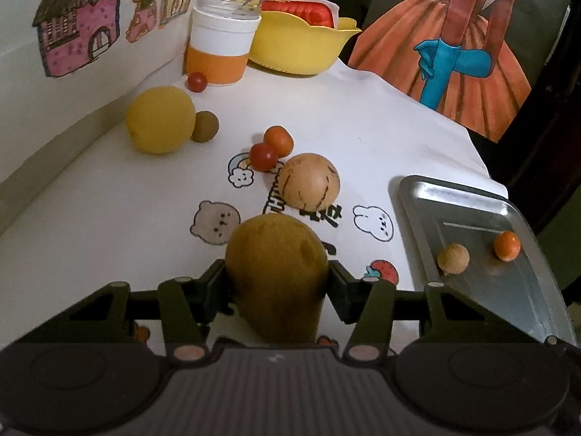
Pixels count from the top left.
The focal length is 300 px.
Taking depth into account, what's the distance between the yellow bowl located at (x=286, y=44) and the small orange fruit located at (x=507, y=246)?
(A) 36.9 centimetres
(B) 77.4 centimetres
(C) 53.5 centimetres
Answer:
(A) 36.9 centimetres
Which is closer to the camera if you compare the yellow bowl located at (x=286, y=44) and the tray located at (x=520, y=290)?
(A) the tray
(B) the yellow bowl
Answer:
(A) the tray
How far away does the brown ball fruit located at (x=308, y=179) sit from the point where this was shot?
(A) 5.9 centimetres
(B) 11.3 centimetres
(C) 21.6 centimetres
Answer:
(C) 21.6 centimetres
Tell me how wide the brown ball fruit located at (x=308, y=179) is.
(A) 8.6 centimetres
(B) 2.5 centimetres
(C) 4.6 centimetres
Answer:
(C) 4.6 centimetres
